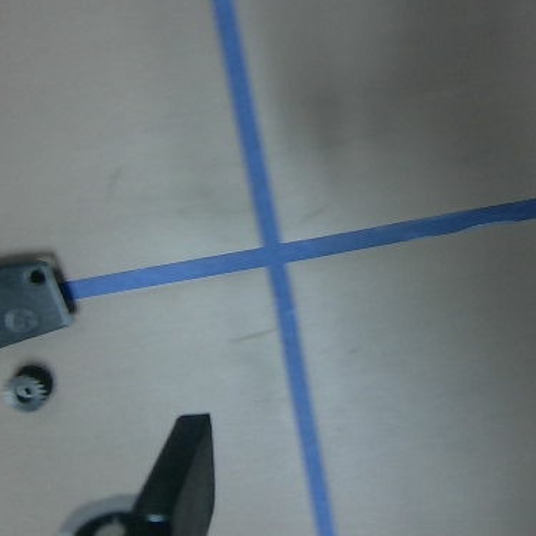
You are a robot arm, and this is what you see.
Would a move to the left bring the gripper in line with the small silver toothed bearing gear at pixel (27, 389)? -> Yes
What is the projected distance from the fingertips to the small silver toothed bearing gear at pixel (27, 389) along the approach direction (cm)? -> 17.2
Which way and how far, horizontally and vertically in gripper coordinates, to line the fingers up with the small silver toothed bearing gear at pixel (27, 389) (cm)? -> 17.1 to the left and 6.2 down
